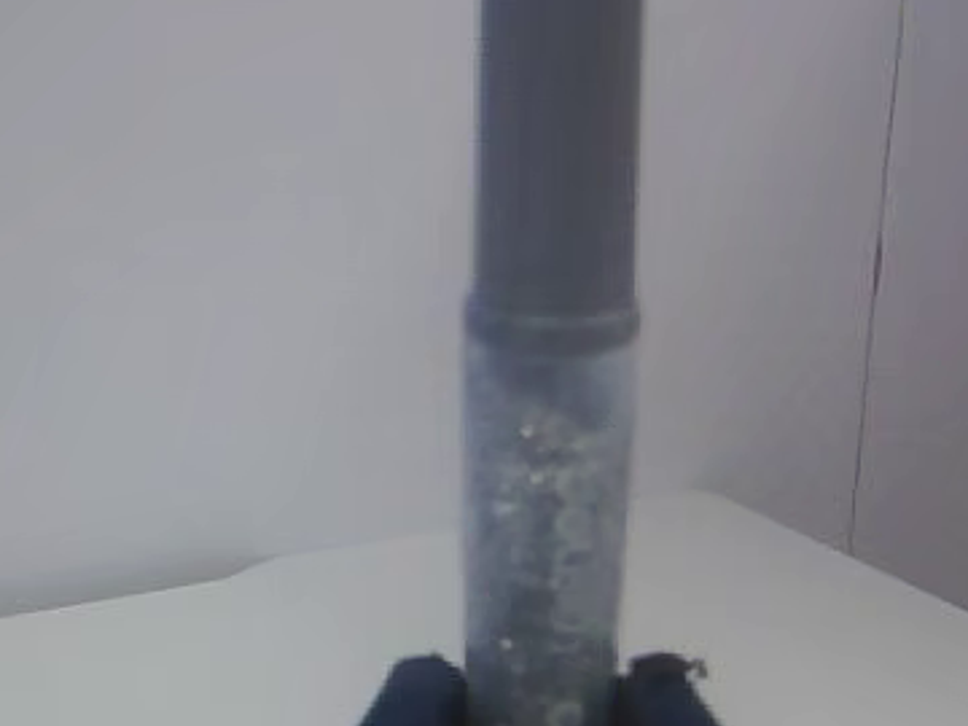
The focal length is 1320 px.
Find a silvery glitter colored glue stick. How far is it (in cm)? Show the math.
Pixel: (552, 340)
Endpoints: (463, 489), (627, 496)
Span in the image = √((627 − 463)² + (496 − 489)²) = 164 px
Actual span ≈ 1.3 cm
Distance = focal length × actual span ÷ span in the image = 1320 × 1.3 ÷ 164 = 10.5 cm
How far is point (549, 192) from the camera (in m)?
0.09
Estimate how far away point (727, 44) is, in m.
1.04
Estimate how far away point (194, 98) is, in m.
0.86
